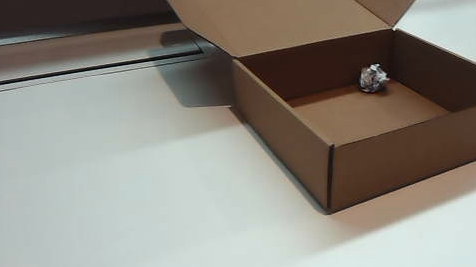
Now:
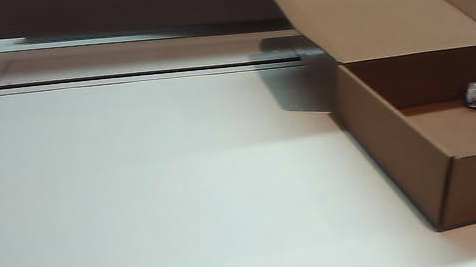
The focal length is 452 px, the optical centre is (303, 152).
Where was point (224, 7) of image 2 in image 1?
[120, 1]
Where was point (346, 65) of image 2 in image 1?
[240, 59]
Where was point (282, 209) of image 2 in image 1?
[180, 208]
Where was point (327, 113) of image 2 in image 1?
[228, 107]
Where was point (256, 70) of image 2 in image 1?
[156, 66]
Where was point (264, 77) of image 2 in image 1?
[164, 73]
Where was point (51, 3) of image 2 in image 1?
out of view
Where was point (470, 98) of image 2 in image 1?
[363, 83]
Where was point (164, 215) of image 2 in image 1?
[57, 226]
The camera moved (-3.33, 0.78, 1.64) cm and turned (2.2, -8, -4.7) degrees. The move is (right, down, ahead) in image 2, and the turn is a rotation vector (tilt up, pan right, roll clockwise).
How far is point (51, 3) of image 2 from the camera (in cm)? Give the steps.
Same point in image 1: out of view, so can't triangulate
Estimated depth ≈ 61.0 cm
